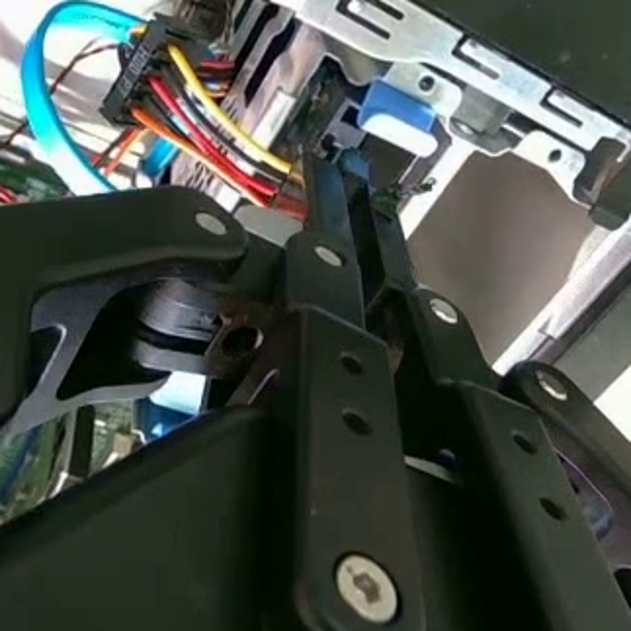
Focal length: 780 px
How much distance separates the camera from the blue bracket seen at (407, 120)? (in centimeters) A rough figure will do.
16
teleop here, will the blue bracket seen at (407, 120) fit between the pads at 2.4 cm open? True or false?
True
